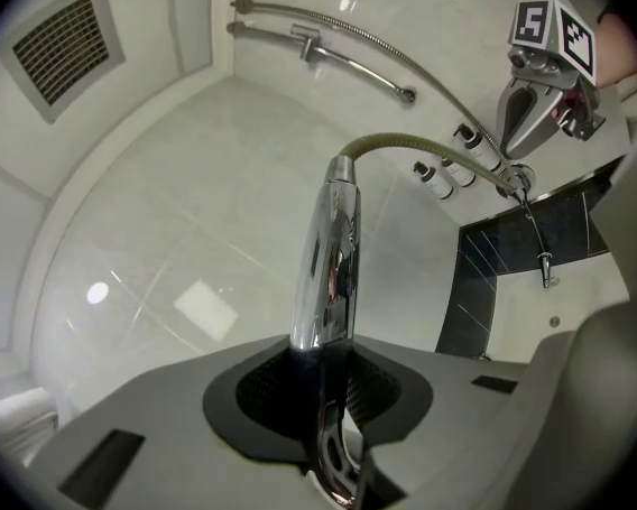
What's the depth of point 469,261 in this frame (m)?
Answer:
About 0.632m.
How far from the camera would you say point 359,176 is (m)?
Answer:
It's roughly 0.508m from the lens.
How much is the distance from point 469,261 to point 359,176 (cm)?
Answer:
63.5cm or so.
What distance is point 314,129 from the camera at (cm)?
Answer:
It's 49.7cm away.
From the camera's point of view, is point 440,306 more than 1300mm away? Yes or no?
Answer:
no
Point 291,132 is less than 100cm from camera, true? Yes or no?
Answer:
yes
